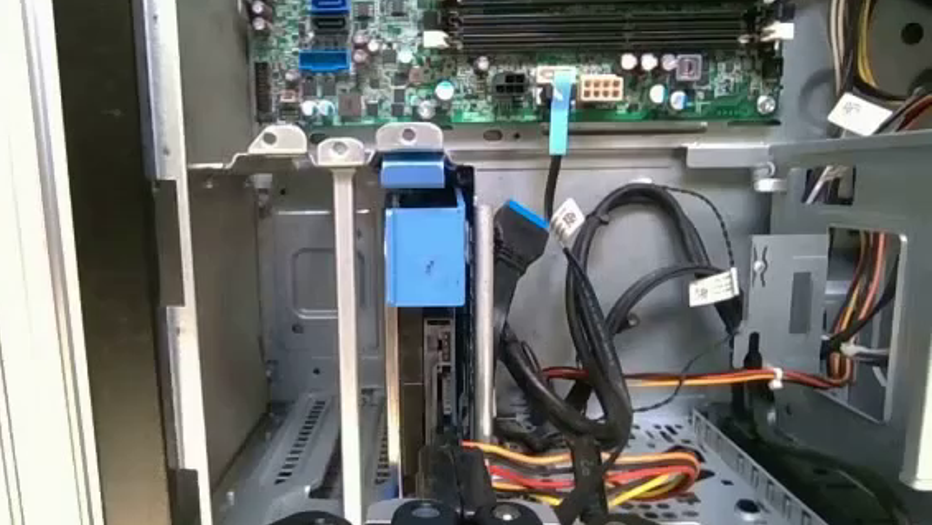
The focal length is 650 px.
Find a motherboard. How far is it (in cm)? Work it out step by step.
Position in the image: (442, 4)
Edges: (246, 7), (789, 7)
Apparent size = 789 − 246 = 543 px
Actual size ≈ 24.1 cm
Distance from the camera = focal length × actual size ÷ apparent size = 650 × 24.1 ÷ 543 = 28.8 cm
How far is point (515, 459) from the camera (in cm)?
19.3
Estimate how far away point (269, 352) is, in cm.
34.1
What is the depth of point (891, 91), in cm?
31.1
